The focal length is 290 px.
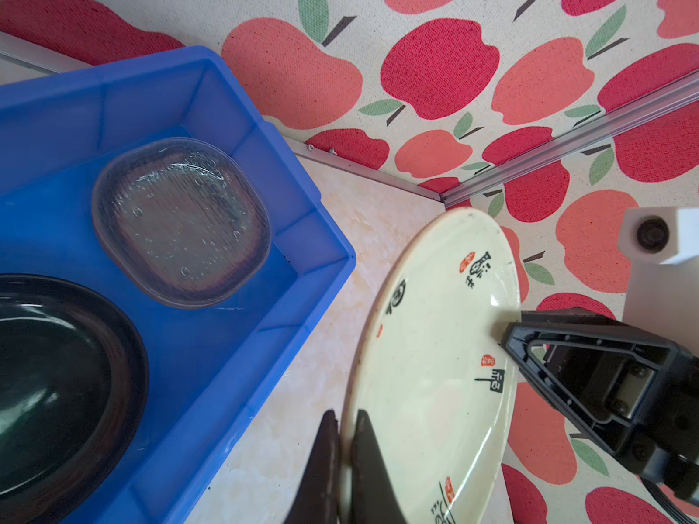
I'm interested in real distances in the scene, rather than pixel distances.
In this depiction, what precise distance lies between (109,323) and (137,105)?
0.551 ft

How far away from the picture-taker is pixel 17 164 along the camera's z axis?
7.81 inches

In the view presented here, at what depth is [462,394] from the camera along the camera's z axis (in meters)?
0.167

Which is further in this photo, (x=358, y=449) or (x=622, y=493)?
(x=622, y=493)

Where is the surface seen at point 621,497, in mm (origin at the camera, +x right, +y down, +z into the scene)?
(498, 404, 555)

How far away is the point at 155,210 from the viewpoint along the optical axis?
10.13 inches

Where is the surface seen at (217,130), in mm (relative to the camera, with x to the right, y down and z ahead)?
(-140, -130, 306)

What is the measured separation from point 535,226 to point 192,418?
2.349ft

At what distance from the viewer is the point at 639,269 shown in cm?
19.7

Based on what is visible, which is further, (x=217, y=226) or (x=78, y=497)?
(x=217, y=226)

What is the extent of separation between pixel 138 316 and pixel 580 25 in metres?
0.602

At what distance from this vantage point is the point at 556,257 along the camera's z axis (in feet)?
2.076

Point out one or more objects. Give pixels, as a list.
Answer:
- glass plates (181, 222)

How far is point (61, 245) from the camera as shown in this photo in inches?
9.14

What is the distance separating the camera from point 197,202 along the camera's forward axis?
11.37 inches

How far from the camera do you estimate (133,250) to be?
0.237 metres

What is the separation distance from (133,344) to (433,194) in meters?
0.688

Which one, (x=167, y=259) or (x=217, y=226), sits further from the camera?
(x=217, y=226)
